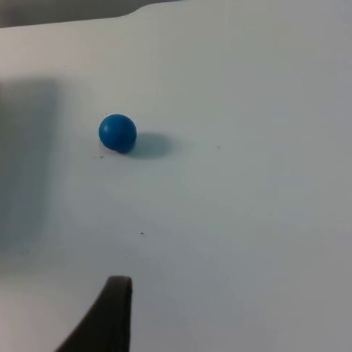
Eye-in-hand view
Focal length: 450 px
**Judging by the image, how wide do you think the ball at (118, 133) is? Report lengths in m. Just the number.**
0.044

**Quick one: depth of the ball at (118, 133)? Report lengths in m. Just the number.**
0.500

